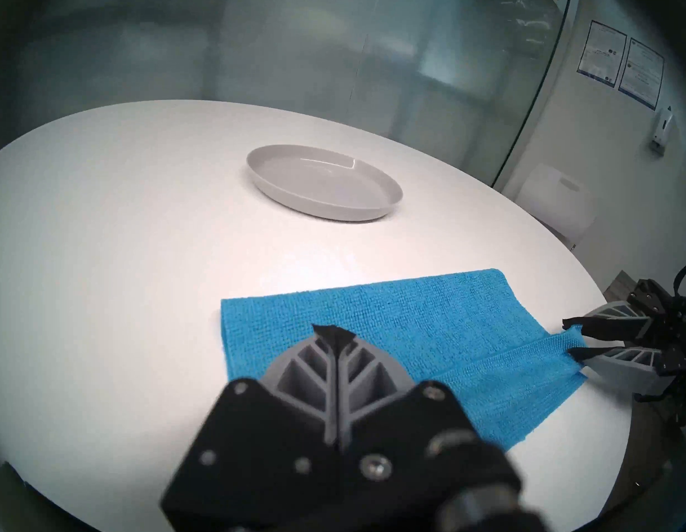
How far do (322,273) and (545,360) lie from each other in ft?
0.557

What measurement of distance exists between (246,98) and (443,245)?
0.780m

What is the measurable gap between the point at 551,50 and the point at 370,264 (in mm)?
2047

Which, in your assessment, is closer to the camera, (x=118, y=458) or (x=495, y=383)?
(x=118, y=458)

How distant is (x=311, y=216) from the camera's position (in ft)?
0.854

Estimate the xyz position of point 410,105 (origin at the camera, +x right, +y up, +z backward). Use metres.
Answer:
(0.275, 0.651, -1.040)

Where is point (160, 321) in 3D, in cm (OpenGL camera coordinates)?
(-9.5, -2.9, -13.0)

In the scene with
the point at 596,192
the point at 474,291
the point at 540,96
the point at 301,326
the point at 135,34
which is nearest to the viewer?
the point at 301,326

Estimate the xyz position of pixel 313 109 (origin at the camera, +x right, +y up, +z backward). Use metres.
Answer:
(-0.097, 0.525, -0.867)

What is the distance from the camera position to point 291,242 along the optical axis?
0.215 metres

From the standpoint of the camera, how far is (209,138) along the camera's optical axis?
374mm

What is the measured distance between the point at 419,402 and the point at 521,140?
2092 millimetres

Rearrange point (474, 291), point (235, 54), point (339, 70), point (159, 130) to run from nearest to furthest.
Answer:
point (474, 291) → point (159, 130) → point (235, 54) → point (339, 70)

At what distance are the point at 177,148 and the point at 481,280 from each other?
1.224 ft

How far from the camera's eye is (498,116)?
1.372 meters

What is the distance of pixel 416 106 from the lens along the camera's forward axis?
3.485 feet

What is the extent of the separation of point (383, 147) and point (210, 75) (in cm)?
52.8

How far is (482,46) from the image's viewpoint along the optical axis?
1008mm

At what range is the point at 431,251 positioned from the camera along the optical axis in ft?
0.876

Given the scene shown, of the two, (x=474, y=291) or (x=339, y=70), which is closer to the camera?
(x=474, y=291)

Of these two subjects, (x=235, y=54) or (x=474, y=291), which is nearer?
(x=474, y=291)

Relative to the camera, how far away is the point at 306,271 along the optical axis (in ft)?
0.630

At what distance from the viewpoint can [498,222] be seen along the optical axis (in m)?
0.406
